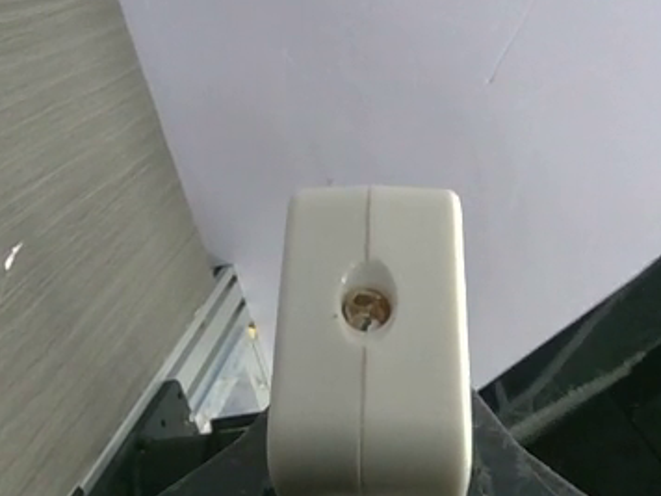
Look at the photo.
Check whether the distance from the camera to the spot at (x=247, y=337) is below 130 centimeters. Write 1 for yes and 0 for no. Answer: 1
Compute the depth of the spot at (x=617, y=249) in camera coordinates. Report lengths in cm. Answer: About 79.0 centimeters.
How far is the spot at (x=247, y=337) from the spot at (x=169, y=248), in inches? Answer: ~6.7 inches
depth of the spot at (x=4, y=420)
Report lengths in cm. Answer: It's about 48.2 centimeters away.
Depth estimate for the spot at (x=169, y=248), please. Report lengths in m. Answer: Depth: 0.743 meters.
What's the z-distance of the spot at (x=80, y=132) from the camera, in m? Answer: Around 0.632 meters.
